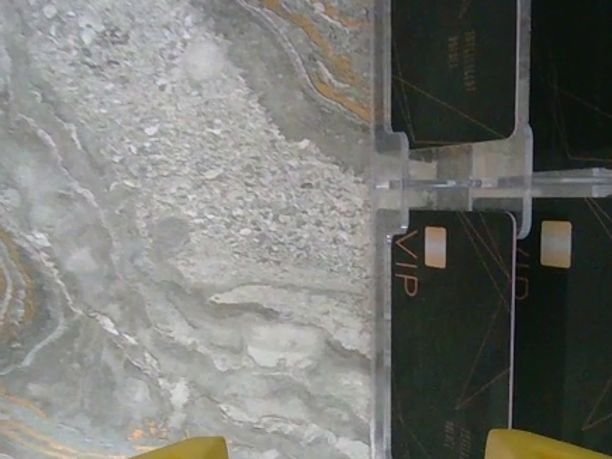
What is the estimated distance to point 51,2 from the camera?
0.570 ft

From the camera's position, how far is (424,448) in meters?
0.153

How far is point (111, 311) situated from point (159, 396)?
1.23 inches

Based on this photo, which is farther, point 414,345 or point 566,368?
point 414,345

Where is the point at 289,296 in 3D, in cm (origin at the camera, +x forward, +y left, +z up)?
(17.7, 0.5, -2.2)

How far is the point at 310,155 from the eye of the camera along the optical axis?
17.4 cm

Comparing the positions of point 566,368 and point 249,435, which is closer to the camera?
point 566,368

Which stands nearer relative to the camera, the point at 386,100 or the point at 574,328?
the point at 574,328

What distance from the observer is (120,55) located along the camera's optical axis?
17.4 centimetres

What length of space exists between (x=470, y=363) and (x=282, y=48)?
0.109 m

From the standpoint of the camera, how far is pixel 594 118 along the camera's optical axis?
122 mm

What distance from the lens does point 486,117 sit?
129 millimetres

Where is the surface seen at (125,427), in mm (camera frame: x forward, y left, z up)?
(181, 58, -64)

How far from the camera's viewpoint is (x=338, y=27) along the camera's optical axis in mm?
172

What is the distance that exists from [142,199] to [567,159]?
12.4 cm

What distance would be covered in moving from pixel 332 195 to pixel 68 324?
0.093m

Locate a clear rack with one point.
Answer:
(386,180)

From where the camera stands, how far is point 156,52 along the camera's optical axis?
17.4 cm
